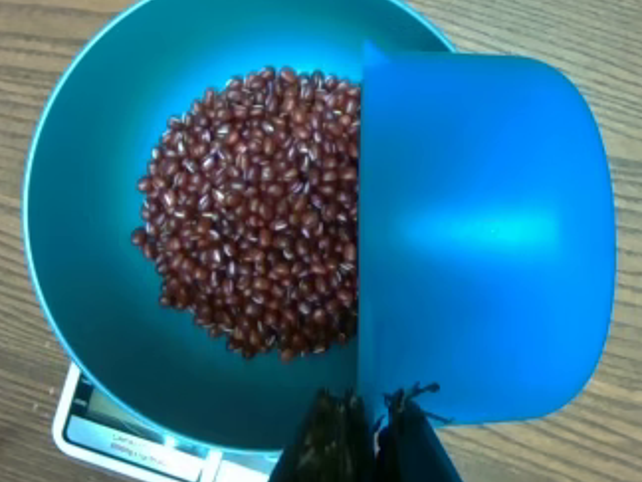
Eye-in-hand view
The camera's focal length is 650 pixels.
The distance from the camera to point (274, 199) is 26.3 centimetres.
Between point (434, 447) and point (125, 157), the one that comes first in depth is point (434, 447).
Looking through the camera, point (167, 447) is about 31.4 centimetres away.
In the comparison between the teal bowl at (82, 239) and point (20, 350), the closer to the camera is the teal bowl at (82, 239).
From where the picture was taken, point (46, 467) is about 33.5 centimetres away.
